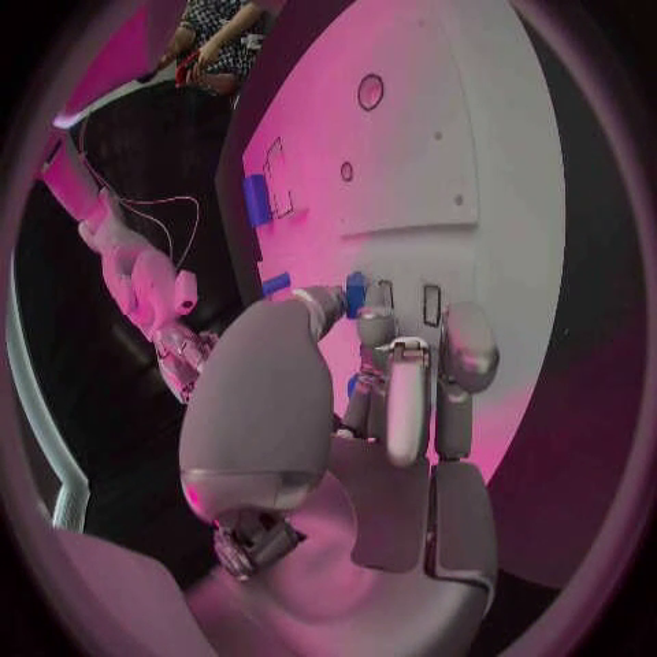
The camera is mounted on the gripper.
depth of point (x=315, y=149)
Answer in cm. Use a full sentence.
Relative to the camera, point (x=315, y=149) sits at a depth of 13.9 cm.

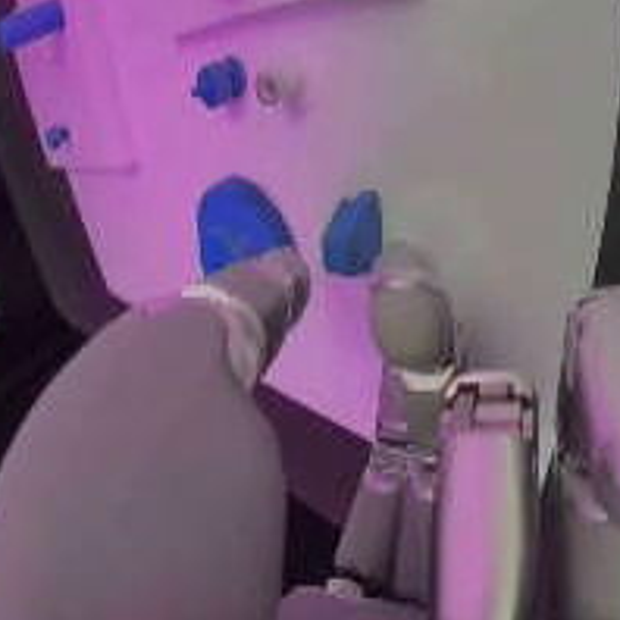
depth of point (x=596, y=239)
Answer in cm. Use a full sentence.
Relative to the camera, point (x=596, y=239) sits at a depth of 10.5 cm.

